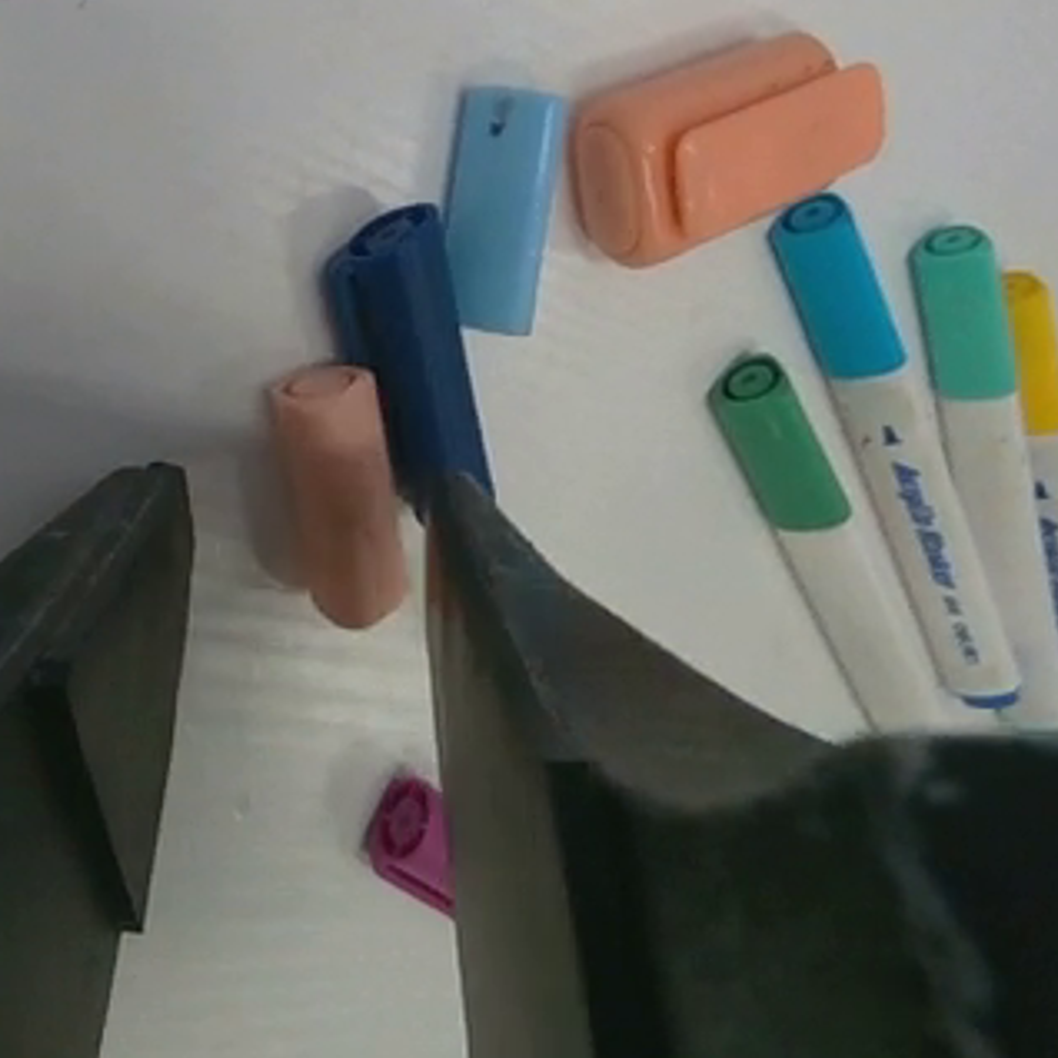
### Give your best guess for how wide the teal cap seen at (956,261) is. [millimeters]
The real width of the teal cap seen at (956,261) is roughly 13mm.

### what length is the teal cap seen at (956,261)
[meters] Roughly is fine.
The object referred to as the teal cap seen at (956,261) is roughly 0.03m long.

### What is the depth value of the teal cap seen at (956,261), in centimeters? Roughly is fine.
The teal cap seen at (956,261) has a depth from the camera of 22cm.

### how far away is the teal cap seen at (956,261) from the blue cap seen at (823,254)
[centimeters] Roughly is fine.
Straight-line distance, the blue cap seen at (823,254) to the teal cap seen at (956,261): 4cm.

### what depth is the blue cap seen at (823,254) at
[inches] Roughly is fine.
The camera is separated from the blue cap seen at (823,254) by 8in.

